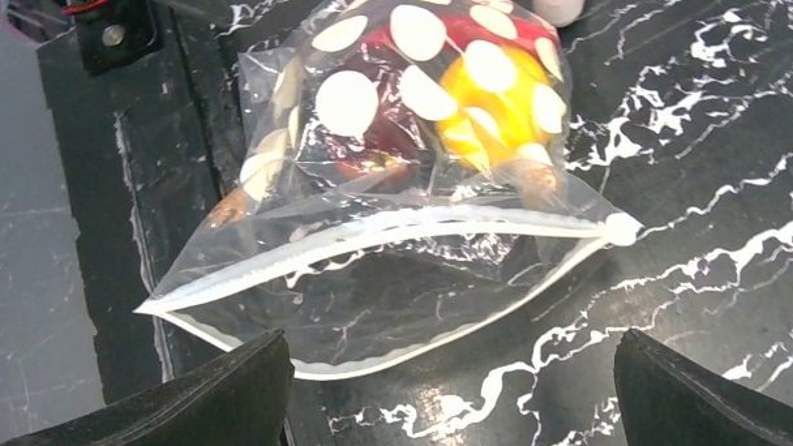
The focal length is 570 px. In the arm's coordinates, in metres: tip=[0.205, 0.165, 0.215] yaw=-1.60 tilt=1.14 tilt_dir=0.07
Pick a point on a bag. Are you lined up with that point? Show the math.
Bag: pixel (406, 217)
Spot straight below the gripper: (517, 381)
Error right in the image ~ -0.030 m
Error up in the image ~ 0.057 m
Image right, in the arm's axes = (cos(yaw), sin(yaw)) = (cos(-1.60), sin(-1.60)) = (-0.029, -1.000)
Image up, in the arm's axes = (-sin(yaw), cos(yaw)) = (1.000, -0.029)
Move = error right * image right + error up * image up = -0.030 * (-0.029, -1.000) + 0.057 * (1.000, -0.029) = (0.058, 0.028) m
New position = tip + move = (0.205, 0.165) + (0.058, 0.028) = (0.263, 0.193) m
Distance to move = sqrt(0.058**2 + 0.028**2) = 0.064 m
Lined up (within 0.02 m)? 0.064 >= 0.02, so no
